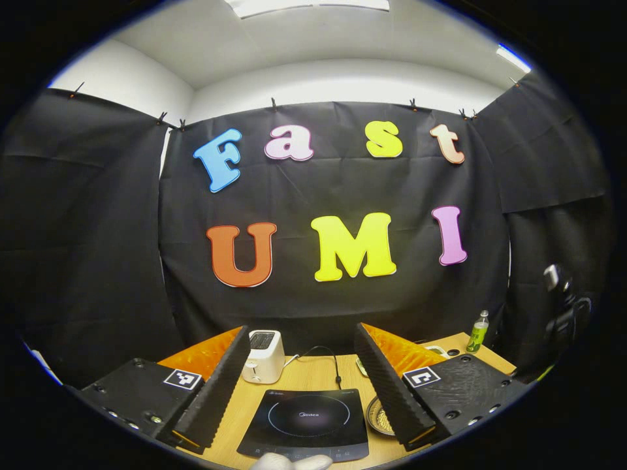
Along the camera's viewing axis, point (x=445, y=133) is 845 millimeters out.
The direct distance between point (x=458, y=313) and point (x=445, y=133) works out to 1053 millimeters.
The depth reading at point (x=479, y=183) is 806 millimeters.
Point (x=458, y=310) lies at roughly 739 millimeters from the camera.
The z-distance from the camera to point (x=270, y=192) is 844 millimeters.
